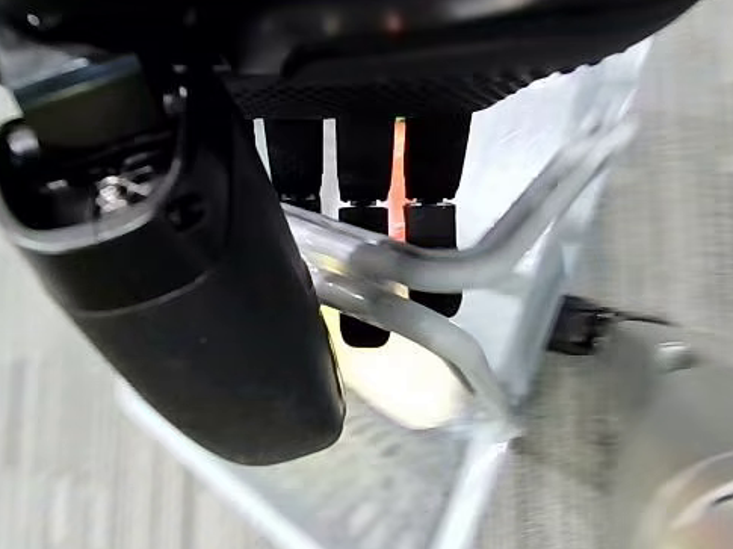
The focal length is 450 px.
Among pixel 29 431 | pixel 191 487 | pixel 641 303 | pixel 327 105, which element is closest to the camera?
pixel 327 105

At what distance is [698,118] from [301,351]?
661 mm

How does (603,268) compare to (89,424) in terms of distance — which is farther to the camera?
(89,424)

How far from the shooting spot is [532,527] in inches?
22.92

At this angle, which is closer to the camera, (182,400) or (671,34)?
(182,400)

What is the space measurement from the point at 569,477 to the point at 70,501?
0.894 metres

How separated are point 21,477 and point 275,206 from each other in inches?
46.97

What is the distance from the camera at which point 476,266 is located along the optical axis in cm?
13.0

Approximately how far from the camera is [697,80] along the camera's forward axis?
1.866 ft

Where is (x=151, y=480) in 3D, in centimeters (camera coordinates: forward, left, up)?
(80.3, 38.6, -36.8)

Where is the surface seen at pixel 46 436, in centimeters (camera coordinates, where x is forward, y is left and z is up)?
(90.6, 66.5, -33.5)

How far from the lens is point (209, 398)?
7.2 cm

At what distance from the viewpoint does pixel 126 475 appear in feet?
2.704

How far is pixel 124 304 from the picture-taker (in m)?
0.056

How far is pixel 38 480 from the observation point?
900 millimetres

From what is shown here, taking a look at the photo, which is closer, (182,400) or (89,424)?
(182,400)

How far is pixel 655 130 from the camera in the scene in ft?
1.904

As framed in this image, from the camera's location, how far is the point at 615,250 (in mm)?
584

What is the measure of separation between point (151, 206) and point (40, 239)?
0.045 ft

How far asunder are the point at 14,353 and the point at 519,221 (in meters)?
1.185

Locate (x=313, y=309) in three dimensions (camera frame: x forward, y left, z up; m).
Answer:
(0.079, 0.009, -0.006)

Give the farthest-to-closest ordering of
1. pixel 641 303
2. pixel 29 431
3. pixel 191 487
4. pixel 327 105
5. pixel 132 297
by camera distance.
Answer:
pixel 29 431, pixel 191 487, pixel 641 303, pixel 327 105, pixel 132 297

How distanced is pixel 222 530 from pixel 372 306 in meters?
0.782
